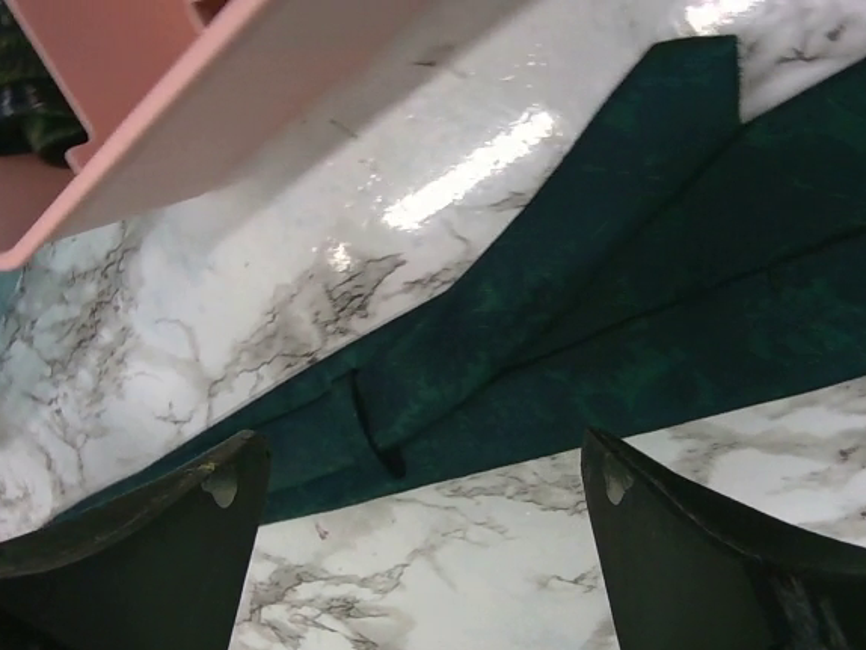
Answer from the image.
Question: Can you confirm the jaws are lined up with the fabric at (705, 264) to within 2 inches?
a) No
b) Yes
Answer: a

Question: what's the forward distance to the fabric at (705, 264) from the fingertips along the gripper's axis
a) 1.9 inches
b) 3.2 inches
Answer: a

